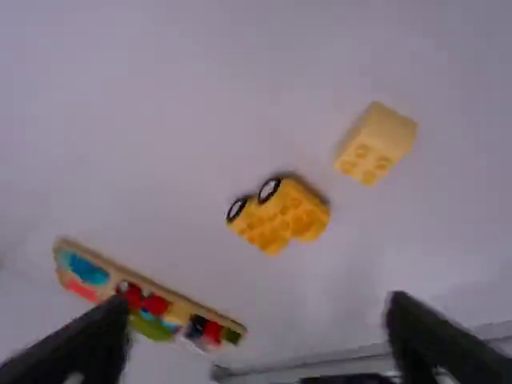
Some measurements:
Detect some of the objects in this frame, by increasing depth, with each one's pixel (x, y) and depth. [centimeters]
1. yellow toy block: [382, 136]; 18.9 cm
2. yellow toy block: [283, 210]; 25.6 cm
3. wooden toy puzzle board: [158, 312]; 55.8 cm
4. yellow toy block: [179, 314]; 56.5 cm

